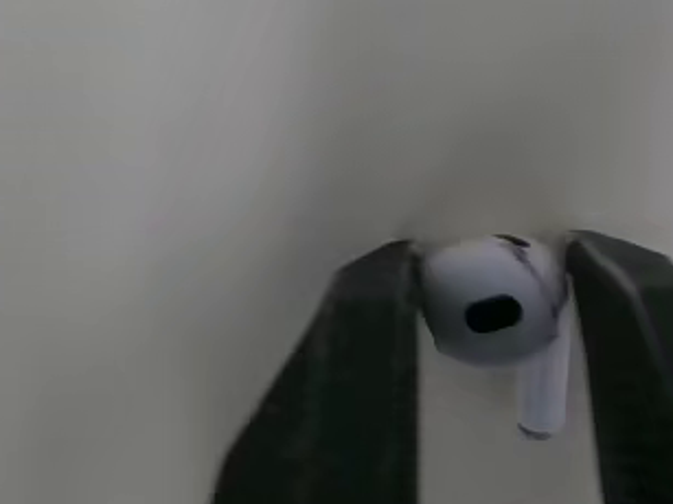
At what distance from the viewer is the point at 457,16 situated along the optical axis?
8.7 centimetres

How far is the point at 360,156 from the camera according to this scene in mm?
95

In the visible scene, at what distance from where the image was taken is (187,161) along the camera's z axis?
9.5 cm

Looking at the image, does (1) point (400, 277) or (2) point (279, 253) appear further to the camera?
(2) point (279, 253)

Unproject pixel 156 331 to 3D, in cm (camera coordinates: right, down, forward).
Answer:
(-2.1, 0.9, 10.5)

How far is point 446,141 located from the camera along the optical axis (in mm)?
95

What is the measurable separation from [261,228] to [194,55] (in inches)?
0.83

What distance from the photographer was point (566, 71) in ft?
0.297

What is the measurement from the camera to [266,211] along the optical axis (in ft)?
0.322

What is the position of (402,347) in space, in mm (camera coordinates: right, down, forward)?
(6, 8, 74)

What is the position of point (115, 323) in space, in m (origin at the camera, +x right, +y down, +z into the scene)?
(-0.025, 0.008, 0.104)

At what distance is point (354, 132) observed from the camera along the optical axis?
0.094 meters

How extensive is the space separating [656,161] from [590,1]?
21 millimetres

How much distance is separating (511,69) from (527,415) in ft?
0.137

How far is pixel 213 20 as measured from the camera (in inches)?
3.45

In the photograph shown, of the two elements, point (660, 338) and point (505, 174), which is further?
point (505, 174)

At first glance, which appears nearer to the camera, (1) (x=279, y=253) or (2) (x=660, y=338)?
(2) (x=660, y=338)

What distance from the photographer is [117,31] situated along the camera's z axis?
88mm

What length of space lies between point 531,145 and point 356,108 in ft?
0.067
